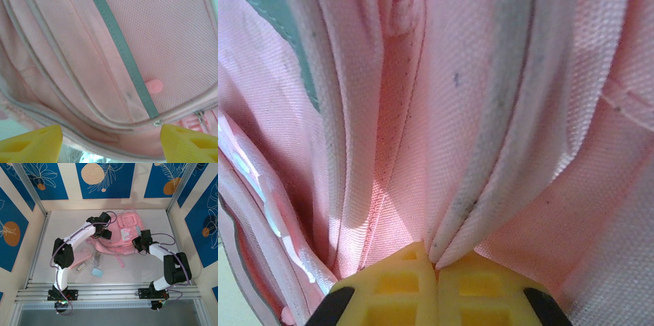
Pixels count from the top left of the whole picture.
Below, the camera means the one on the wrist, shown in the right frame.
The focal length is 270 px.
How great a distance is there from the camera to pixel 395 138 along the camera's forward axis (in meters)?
0.088

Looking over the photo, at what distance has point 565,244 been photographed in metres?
0.072

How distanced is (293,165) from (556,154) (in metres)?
0.101

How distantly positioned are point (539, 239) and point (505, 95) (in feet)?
0.141

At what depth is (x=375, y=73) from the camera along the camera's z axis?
0.245 feet

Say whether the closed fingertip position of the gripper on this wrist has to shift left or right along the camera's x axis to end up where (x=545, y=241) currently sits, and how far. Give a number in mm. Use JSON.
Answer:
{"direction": "right", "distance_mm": 30}

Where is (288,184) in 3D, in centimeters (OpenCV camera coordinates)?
(-6.6, 1.0, 12.0)

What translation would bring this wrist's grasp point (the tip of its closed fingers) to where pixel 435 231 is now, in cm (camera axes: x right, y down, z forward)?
(-0.1, -1.4, -1.6)

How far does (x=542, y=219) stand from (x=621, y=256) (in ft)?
0.062

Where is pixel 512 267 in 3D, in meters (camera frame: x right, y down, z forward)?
(0.024, 0.032, 0.083)

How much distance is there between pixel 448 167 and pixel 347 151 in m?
0.032

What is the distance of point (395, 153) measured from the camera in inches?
3.59

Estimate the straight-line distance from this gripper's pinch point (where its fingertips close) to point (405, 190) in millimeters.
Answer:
27

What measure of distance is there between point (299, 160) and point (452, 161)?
2.82 inches

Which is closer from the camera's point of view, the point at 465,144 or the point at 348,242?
the point at 465,144

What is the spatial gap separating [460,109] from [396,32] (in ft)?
0.098

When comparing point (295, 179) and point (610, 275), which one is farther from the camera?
point (295, 179)

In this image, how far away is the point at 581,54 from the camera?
56 mm

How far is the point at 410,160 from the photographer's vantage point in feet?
0.292

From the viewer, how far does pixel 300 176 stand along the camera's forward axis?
11.3cm

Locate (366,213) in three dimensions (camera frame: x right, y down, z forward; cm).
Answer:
(-2.5, 1.9, 9.8)

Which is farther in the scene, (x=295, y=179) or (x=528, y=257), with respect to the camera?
(x=295, y=179)

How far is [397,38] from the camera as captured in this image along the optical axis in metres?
0.073

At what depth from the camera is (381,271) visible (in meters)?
0.071

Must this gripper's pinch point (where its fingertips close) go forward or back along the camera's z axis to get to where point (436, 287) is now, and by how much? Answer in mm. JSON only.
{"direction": "back", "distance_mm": 29}
